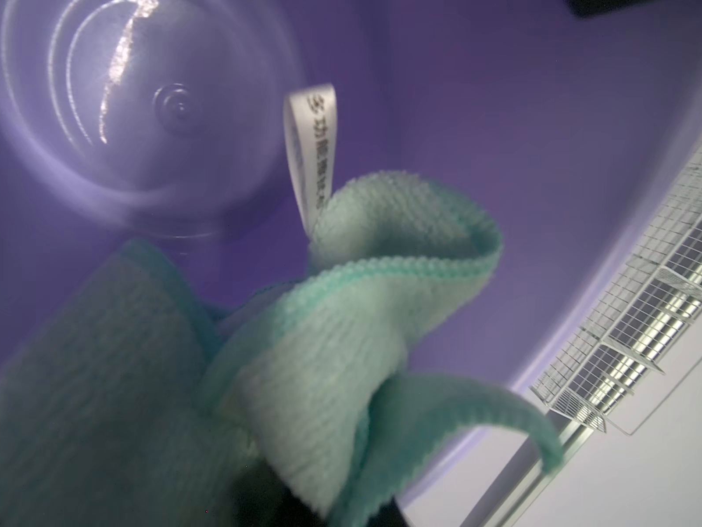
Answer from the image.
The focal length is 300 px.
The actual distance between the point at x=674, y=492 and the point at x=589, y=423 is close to 124mm.
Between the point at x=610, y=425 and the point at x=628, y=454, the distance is 44mm.
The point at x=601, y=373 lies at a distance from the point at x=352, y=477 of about 655mm.
